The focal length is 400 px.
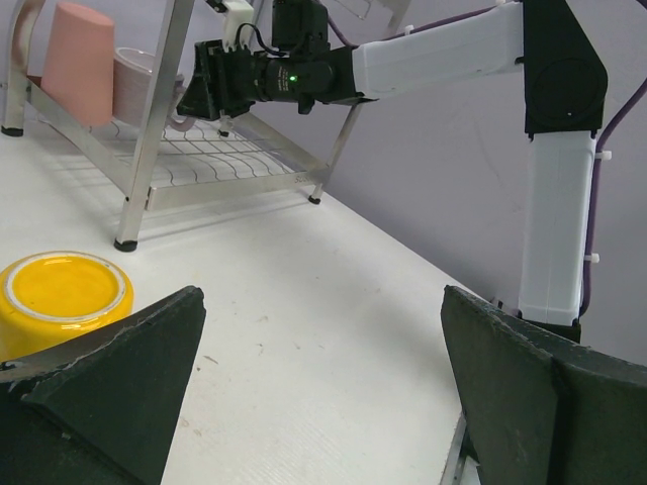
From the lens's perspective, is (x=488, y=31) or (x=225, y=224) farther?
(x=225, y=224)

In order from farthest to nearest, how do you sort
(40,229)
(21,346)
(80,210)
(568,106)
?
(80,210), (40,229), (568,106), (21,346)

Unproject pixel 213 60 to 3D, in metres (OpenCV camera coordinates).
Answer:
(-0.142, -0.241, 0.508)

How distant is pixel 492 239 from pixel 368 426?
1.583ft

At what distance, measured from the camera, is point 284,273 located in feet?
1.742

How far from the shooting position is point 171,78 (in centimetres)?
35.7

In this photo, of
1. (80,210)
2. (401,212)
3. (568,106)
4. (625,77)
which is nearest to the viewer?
(568,106)

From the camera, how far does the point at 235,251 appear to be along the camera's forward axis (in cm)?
52.4

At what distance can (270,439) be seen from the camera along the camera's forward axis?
1.082ft

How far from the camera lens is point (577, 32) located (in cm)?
33.2

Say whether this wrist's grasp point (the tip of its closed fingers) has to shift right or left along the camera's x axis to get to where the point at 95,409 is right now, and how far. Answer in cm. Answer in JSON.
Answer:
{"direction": "left", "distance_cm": 4.6}

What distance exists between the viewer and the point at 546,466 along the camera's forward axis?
0.257ft

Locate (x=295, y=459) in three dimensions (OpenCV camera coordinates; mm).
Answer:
(-23, 175, 324)

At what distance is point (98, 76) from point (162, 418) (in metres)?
0.517

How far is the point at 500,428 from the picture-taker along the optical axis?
0.323 ft

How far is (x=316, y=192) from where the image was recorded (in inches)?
29.21

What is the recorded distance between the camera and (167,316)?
11.4cm

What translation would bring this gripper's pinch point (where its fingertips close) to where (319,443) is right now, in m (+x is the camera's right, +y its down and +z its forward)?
(-0.004, 0.155, 0.196)

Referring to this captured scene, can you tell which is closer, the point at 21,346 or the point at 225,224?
the point at 21,346

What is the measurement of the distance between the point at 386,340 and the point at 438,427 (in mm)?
121

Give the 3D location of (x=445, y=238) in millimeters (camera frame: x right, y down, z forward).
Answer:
(237, -15, 775)

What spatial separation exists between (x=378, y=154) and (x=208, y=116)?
14.45 inches

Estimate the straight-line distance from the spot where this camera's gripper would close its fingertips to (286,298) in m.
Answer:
0.346

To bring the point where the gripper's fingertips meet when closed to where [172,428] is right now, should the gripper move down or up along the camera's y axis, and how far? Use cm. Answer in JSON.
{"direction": "down", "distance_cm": 3.7}

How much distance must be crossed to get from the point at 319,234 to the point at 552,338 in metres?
0.569

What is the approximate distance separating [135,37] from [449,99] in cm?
55.0

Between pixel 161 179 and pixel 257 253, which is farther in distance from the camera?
pixel 161 179
